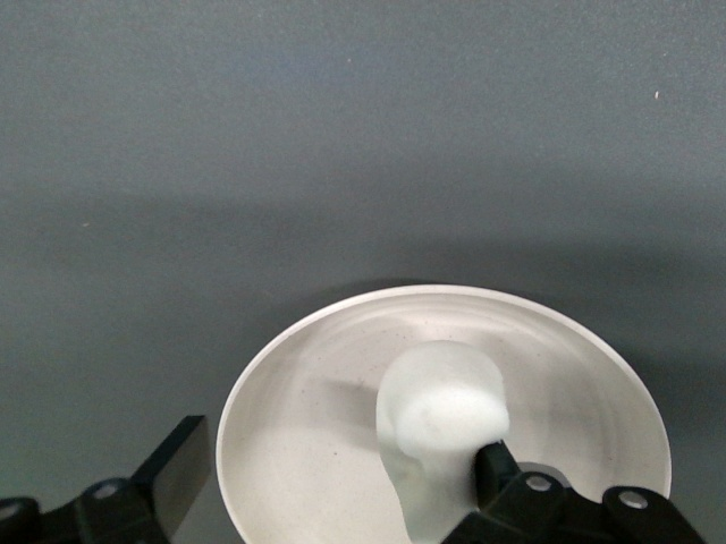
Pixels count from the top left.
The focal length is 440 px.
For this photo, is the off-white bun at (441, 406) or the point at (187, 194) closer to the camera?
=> The off-white bun at (441, 406)
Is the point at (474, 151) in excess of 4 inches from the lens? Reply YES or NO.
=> YES
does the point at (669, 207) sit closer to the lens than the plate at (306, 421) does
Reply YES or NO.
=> YES
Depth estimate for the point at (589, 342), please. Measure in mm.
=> 168 millimetres
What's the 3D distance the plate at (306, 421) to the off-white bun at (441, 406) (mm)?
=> 109 millimetres
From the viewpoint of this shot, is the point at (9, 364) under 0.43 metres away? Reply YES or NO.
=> YES
